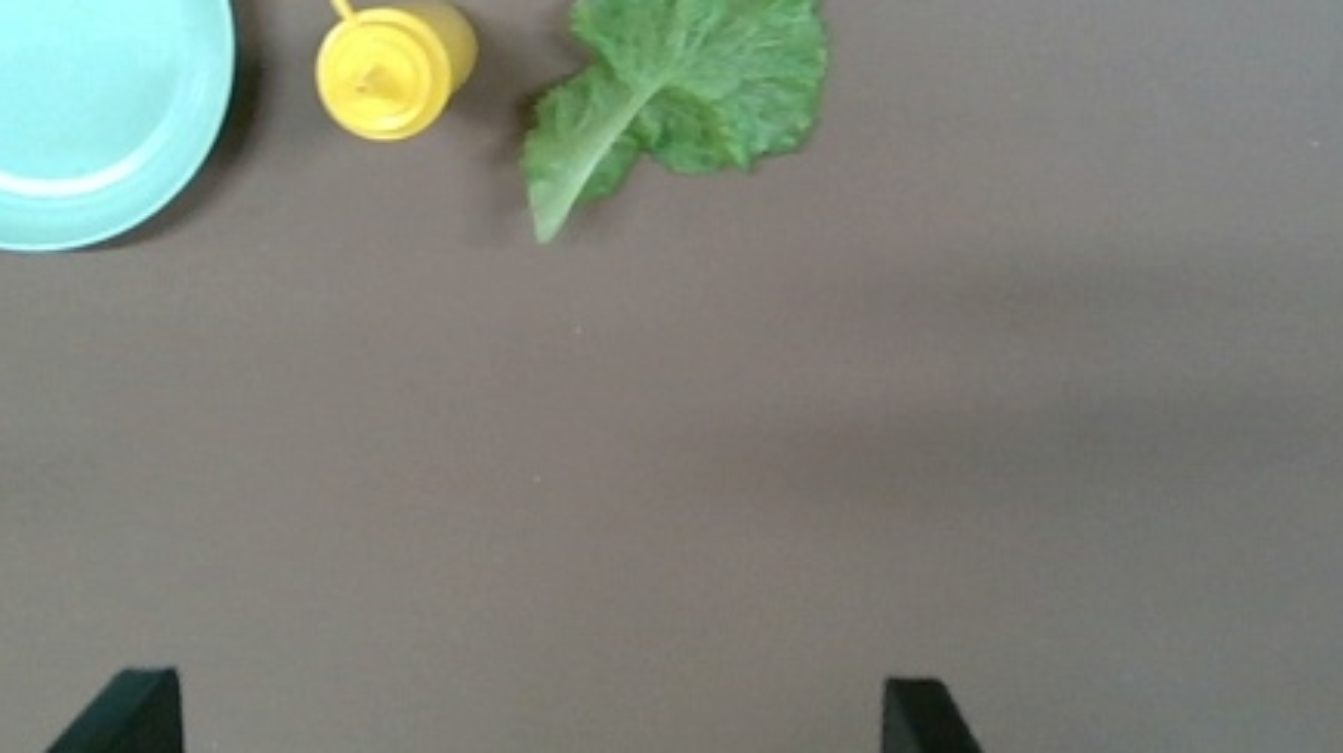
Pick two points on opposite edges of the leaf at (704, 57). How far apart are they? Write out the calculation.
Actual span ≈ 14.2 cm
Opposite edges: (534, 118), (819, 17)
Span in pixels = sqrt((819 - 534)^2 + (118 - 17)^2) = 302 px
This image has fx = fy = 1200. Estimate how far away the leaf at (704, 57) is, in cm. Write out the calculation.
Depth = focal length * actual span / span in pixels = 1200 * 14.2 / 302 = 56.4 cm
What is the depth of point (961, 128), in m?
0.58
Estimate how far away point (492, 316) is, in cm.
59.8
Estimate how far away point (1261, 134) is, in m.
0.59
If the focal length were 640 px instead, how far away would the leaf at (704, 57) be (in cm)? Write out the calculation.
Depth = focal length * actual span / span in pixels = 640 * 14.2 / 302 = 30.1 cm
